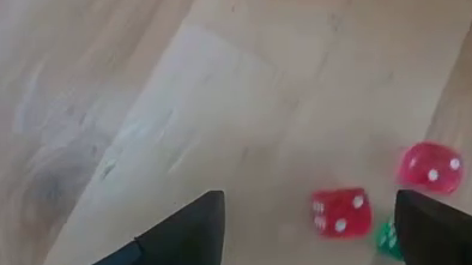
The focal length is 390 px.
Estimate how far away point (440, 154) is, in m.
0.118
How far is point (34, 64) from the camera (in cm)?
11.0
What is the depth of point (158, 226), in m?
0.082
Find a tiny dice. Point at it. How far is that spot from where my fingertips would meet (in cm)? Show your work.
Where the fingertips would meet: pixel (316, 203), depth ≈ 11.0 cm
Tiny dice: pixel (342, 214), depth ≈ 11.1 cm
Ahead = object depth − fingertip depth = 11.1 − 11.0 = 0.1 cm
Right of the fingertips ≈ 0.7 cm
Down from the fingertips ≈ 0.3 cm
Distance = √(ahead² + right² + down²) = √(0.1² + 0.7² + 0.3²) = 0.8 cm
